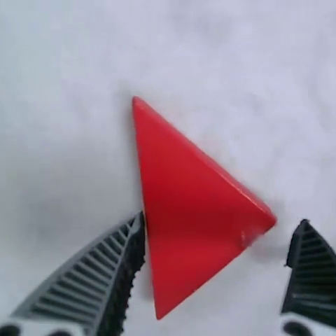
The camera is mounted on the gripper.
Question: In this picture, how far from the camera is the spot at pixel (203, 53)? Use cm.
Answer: 10.4 cm.

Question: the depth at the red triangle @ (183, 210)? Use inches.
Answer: 4.6 in.

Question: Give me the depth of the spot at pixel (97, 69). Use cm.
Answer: 10.6 cm.

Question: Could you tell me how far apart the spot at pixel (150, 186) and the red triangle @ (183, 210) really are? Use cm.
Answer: 1.5 cm.

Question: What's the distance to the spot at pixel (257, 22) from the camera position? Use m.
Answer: 0.100 m.

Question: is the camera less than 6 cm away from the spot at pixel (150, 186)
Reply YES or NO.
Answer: NO.

